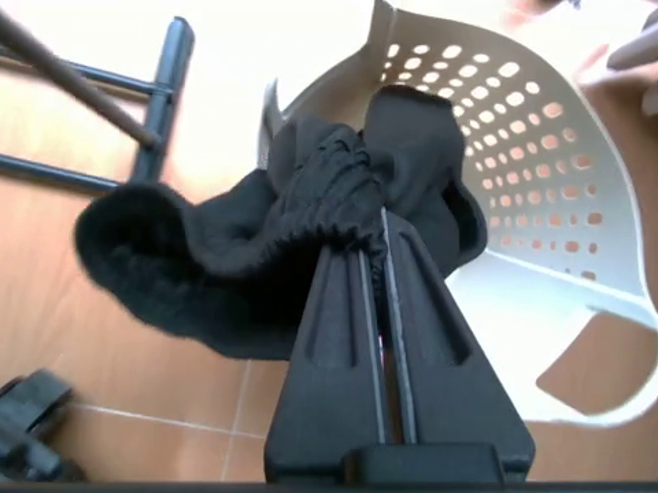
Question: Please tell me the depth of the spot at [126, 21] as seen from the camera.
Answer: 63.3 centimeters

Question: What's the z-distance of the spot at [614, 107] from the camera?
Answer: 79.3 centimeters

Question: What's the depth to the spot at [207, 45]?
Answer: 65.2 centimeters

